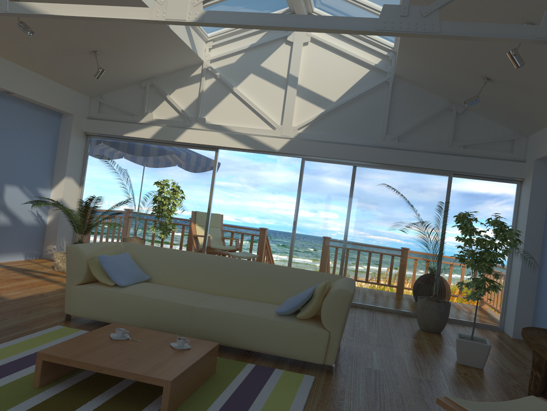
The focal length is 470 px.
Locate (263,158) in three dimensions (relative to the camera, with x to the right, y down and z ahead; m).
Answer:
(-0.28, -1.33, 13.50)

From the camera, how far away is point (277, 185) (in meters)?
13.5

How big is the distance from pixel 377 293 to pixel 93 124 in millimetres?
4981

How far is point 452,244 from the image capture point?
6382 mm

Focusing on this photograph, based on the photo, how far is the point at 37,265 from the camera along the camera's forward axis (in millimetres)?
6449

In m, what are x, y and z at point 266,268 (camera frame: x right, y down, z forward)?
(-0.07, 0.59, 4.39)

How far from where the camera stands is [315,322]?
3.68 meters

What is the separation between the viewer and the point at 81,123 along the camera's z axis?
24.1 feet

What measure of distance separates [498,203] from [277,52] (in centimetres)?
372

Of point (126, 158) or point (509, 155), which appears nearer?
point (509, 155)

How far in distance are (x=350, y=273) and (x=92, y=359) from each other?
448 cm

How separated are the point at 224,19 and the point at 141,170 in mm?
4804

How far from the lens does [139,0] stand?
17.0ft

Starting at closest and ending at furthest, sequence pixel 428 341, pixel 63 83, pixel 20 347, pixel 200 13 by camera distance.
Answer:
pixel 200 13 → pixel 20 347 → pixel 428 341 → pixel 63 83

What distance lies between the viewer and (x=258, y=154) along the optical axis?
13.5m

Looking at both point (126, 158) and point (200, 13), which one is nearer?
point (200, 13)

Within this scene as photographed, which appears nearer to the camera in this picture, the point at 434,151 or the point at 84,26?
the point at 84,26

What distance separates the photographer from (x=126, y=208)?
735cm

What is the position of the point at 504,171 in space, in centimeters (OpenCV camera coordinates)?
(301, -44, 617)

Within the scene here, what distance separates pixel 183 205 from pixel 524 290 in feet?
15.6

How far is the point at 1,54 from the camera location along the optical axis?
18.4 feet

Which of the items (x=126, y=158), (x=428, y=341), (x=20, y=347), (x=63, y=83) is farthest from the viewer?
(x=126, y=158)

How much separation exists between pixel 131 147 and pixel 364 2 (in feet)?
13.1
